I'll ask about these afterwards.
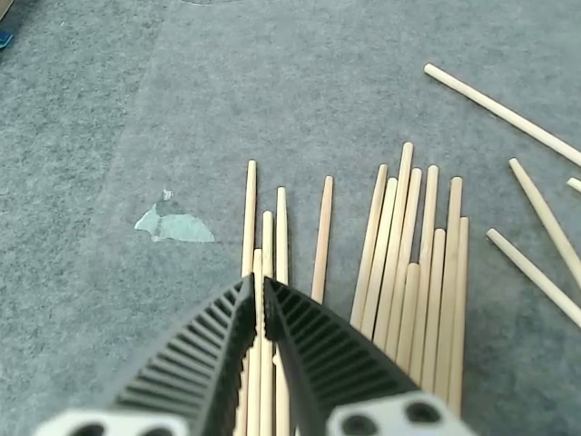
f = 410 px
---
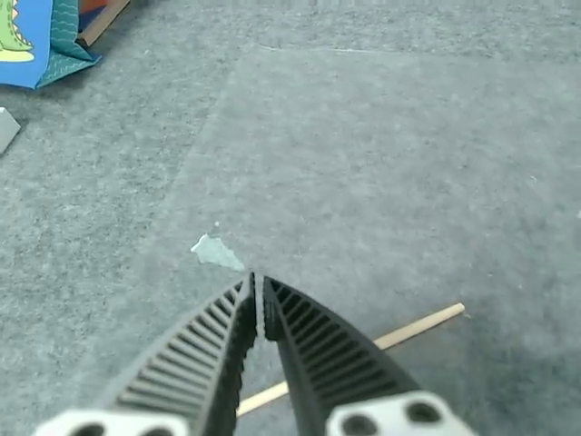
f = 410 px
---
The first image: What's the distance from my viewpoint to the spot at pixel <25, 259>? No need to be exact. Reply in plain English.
Somewhere near 24 cm.
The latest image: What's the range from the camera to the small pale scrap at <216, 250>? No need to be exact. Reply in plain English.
The camera is 25 cm from the small pale scrap at <216, 250>.
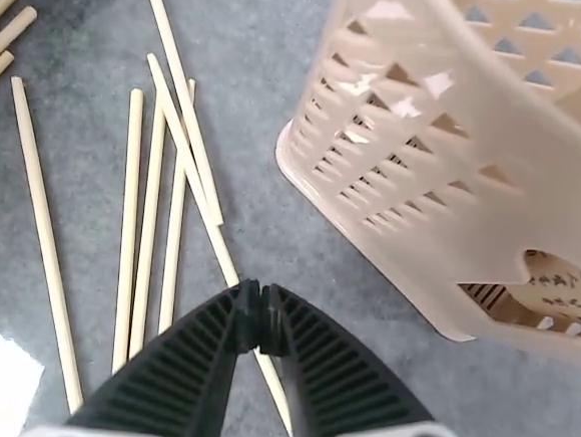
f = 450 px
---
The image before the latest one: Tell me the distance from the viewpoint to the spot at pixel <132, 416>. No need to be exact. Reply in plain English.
It's about 7 cm away.
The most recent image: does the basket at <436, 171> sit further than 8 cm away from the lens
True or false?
true
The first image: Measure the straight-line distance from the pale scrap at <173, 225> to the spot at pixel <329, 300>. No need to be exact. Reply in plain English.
I'd say 10 cm.
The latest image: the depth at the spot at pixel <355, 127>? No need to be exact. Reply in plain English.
About 14 cm from the camera.
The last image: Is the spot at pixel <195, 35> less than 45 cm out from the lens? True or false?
true
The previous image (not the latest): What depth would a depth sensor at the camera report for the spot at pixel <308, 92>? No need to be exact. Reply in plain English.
That's 32 cm.
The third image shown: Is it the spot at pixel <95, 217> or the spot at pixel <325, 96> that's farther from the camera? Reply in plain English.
The spot at pixel <95, 217> is more distant.
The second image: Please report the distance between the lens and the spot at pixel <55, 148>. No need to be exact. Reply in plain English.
About 32 cm.
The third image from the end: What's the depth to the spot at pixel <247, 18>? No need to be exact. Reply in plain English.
Around 31 cm.
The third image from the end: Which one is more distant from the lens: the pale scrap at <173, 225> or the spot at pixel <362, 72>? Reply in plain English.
The spot at pixel <362, 72>, it's more distant.
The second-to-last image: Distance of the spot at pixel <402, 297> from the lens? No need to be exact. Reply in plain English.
About 22 cm from the camera.
